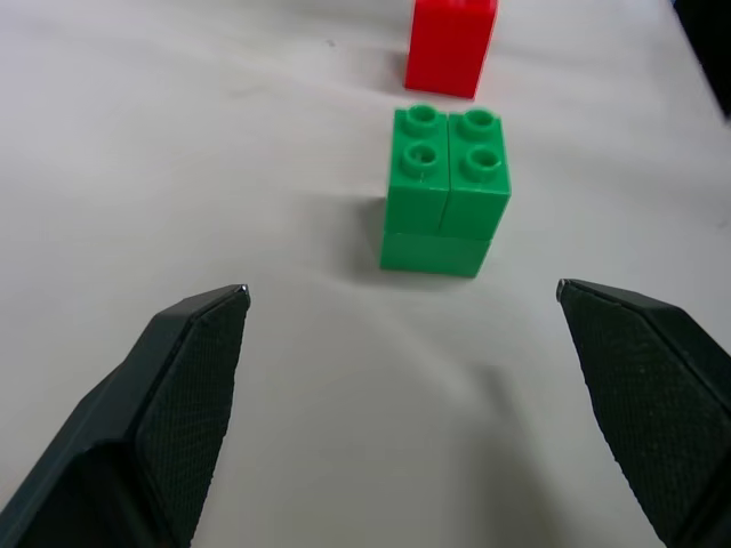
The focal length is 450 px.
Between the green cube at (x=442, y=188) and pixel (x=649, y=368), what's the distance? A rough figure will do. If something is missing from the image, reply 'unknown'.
6 centimetres.
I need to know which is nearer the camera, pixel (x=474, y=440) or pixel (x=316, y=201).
Pixel (x=474, y=440).
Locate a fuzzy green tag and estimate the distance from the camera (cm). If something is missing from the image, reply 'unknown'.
unknown
